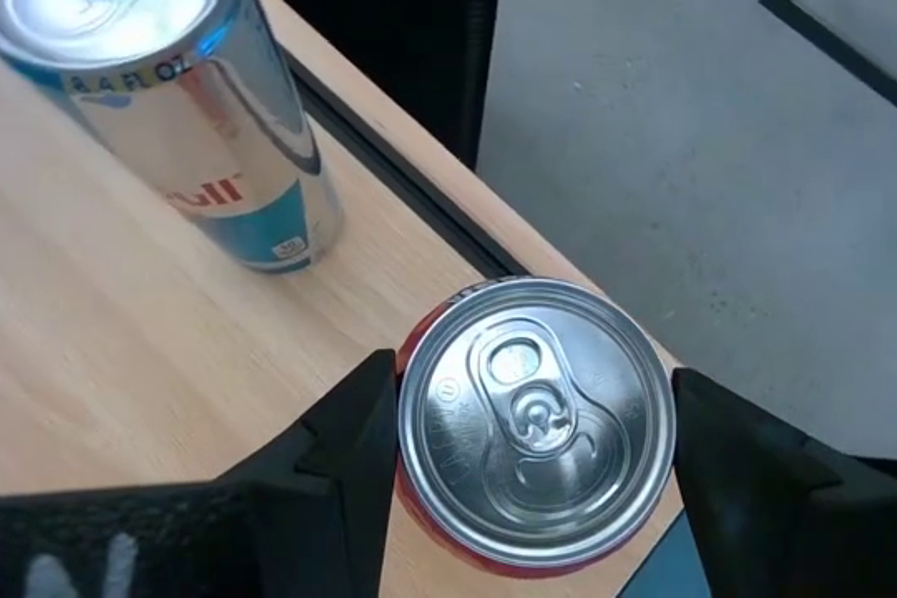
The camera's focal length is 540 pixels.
**Question:** My fingers vs the red can at (535, 422): how far apart, left to right?
**Answer:** Left by 0.3 cm.

